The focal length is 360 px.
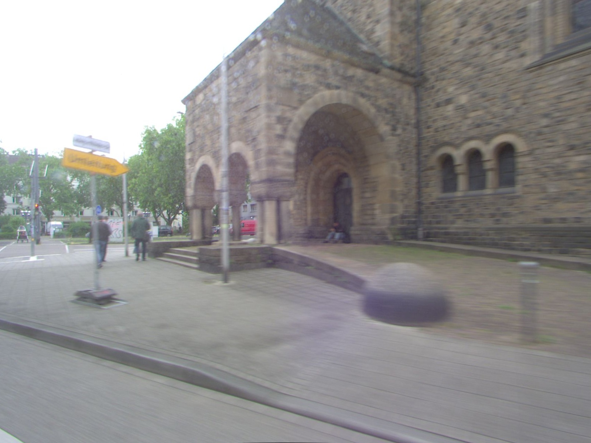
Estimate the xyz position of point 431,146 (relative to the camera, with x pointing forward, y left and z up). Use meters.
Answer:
(14.28, -5.25, 2.79)

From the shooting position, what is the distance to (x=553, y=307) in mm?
5691

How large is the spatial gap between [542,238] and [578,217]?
102 centimetres

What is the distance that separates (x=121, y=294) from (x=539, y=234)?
11.6 meters

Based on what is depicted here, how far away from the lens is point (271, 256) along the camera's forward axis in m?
10.4

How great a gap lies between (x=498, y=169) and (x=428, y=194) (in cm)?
253

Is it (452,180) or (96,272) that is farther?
(452,180)

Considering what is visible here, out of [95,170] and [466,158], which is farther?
[466,158]

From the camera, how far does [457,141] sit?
13419 millimetres

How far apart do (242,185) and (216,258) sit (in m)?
4.75

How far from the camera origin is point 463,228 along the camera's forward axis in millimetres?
13138

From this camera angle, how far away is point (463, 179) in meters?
13.4

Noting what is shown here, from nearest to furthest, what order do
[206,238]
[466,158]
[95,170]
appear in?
[95,170] → [466,158] → [206,238]

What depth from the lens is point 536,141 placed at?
11.4 m

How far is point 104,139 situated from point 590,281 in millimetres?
9936

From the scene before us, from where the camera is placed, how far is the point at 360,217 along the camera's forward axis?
49.1 feet

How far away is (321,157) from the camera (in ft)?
56.1

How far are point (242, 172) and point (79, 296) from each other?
7.85m

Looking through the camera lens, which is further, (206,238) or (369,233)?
(206,238)

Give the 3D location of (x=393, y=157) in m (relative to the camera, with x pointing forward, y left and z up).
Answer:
(13.77, -3.64, 2.31)

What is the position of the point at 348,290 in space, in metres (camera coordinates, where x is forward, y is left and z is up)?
(7.12, -1.04, -1.31)

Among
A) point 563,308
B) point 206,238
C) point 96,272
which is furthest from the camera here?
point 206,238

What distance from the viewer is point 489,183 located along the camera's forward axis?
12.6 metres
